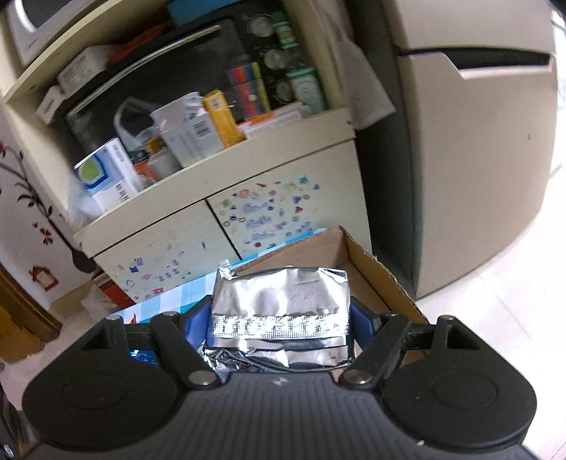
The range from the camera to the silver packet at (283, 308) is 12 cm.
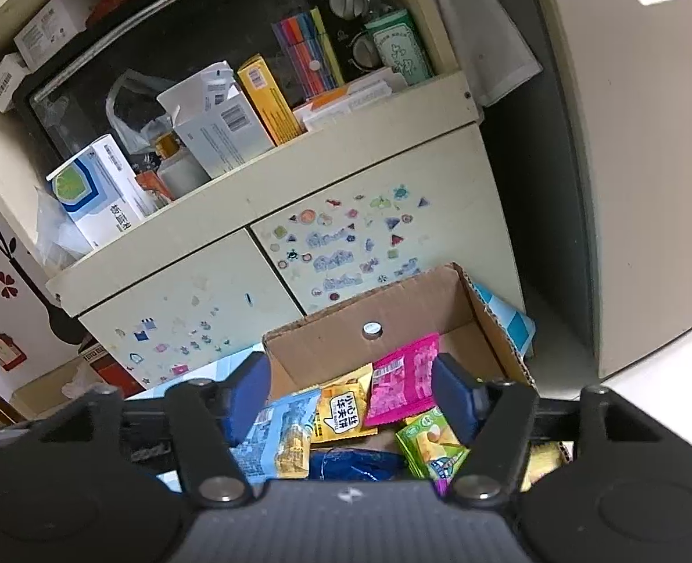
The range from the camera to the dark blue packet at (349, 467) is 25 cm.
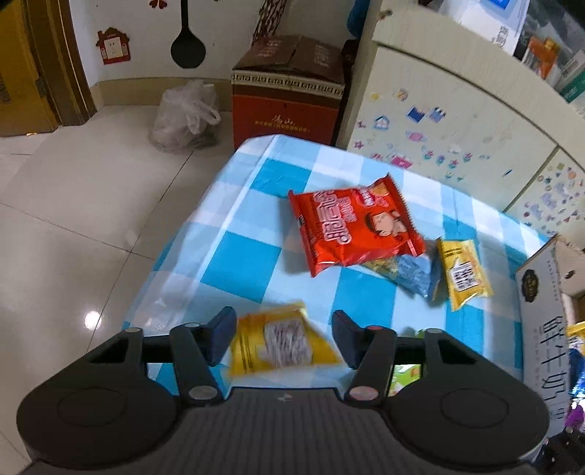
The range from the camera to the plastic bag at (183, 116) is 57 cm.
